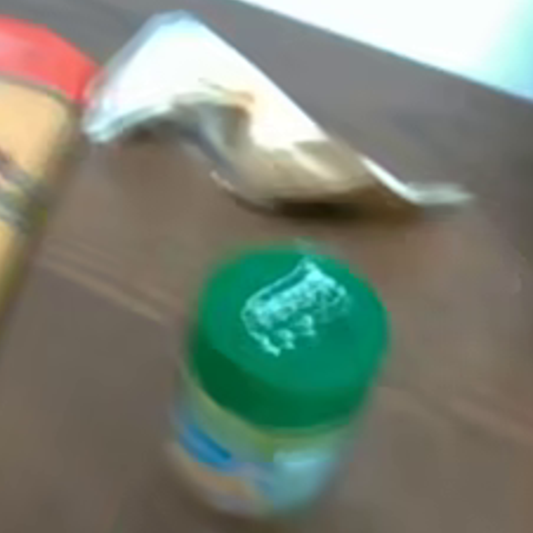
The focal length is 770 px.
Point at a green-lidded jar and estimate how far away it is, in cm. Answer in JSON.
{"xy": [291, 321], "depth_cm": 24.7}
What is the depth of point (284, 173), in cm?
39.4
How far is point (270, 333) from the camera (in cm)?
24.1
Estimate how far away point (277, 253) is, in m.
0.267
